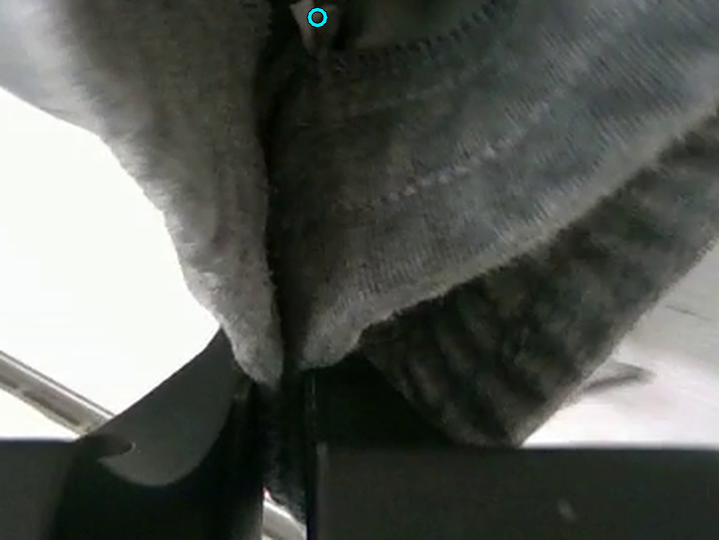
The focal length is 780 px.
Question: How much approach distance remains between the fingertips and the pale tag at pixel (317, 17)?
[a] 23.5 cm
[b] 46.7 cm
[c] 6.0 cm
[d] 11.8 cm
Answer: c

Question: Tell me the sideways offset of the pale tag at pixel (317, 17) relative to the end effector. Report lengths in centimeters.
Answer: 0.4 cm right

